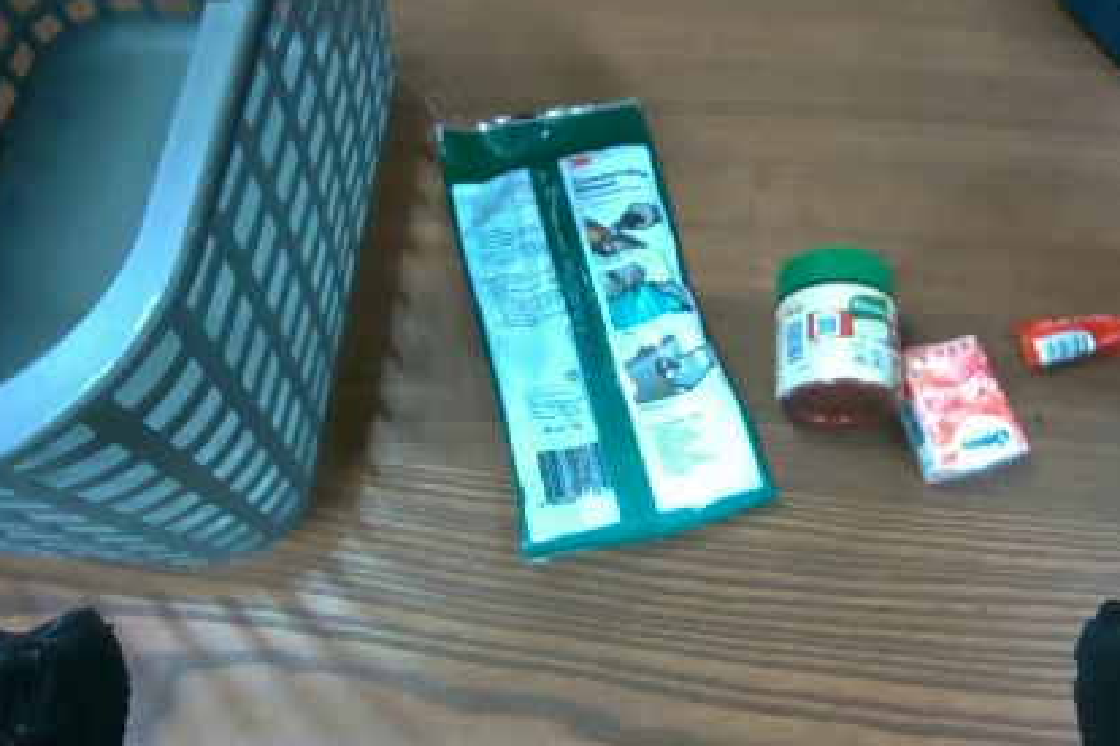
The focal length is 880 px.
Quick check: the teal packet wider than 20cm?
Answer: Nope.
